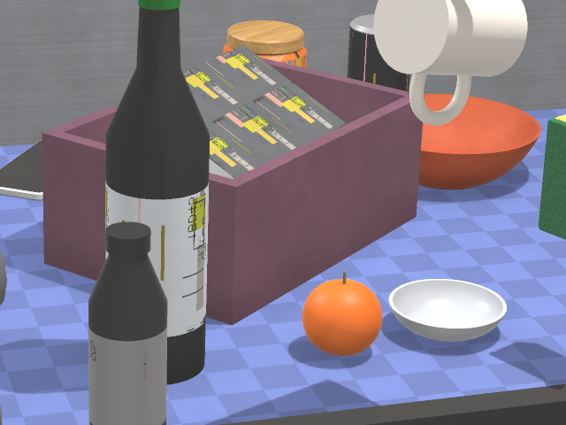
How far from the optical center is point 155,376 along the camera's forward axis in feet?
3.850

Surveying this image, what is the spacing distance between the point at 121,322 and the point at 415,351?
1.039 ft

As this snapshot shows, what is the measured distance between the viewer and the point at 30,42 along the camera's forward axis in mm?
2080

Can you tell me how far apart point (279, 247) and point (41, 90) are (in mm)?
740

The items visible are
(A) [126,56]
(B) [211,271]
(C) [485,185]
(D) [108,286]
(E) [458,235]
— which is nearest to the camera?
(D) [108,286]

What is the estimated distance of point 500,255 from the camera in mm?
1569

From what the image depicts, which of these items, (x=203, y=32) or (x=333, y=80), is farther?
(x=203, y=32)

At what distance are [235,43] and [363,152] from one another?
9.66 inches

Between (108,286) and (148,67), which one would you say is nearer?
(108,286)

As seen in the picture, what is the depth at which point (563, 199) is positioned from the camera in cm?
132.0

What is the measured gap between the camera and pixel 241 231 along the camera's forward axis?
139.3 centimetres

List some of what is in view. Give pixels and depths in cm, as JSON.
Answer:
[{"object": "bowl", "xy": [447, 309], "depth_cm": 144.6}, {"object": "mug", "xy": [448, 44], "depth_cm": 114.9}]

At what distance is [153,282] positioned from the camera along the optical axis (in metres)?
1.158

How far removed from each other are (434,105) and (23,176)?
43.6 cm

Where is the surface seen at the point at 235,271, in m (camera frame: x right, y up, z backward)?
(-0.038, -0.047, -1.399)

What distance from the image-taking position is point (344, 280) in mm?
1356

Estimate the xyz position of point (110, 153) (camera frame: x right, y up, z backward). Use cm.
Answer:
(-12.4, 4.3, -126.4)

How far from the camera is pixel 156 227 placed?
1.266 m
